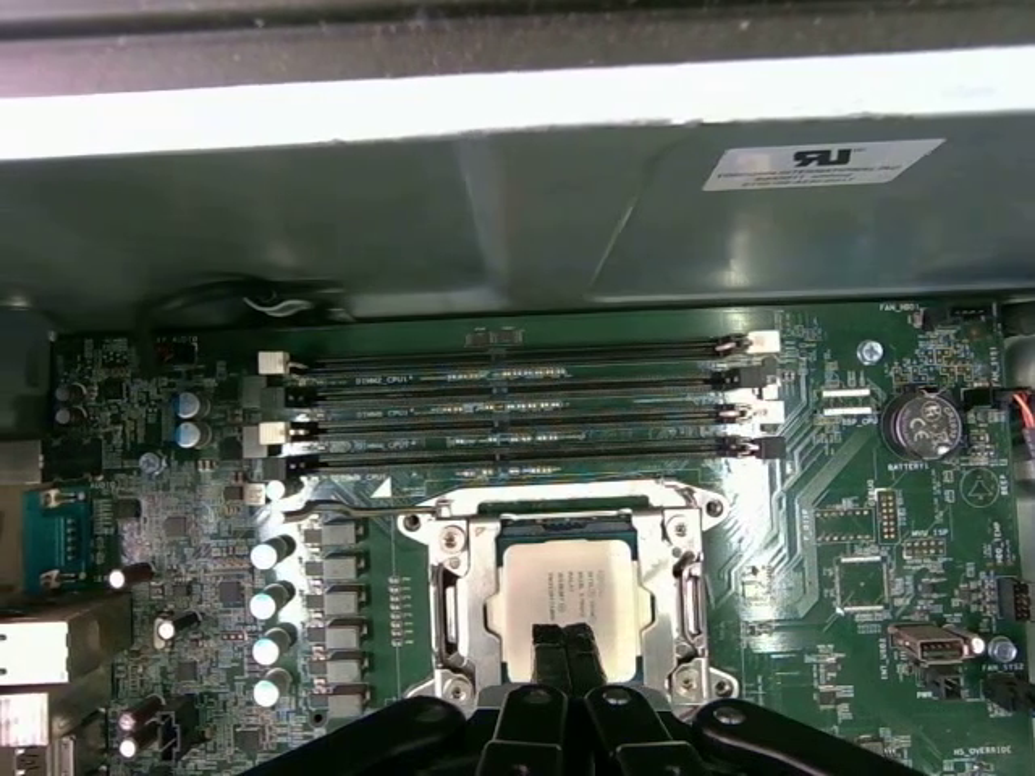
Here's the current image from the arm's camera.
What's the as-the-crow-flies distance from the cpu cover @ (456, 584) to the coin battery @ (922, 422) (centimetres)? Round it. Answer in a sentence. From the cpu cover @ (456, 584) to the coin battery @ (922, 422) it is 15 cm.
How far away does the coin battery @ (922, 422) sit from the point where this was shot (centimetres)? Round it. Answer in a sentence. The distance between the lens and the coin battery @ (922, 422) is 19 cm.
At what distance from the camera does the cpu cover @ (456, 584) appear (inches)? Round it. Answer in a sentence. The cpu cover @ (456, 584) lies at roughly 8 in from the camera.
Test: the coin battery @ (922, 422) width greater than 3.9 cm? No.
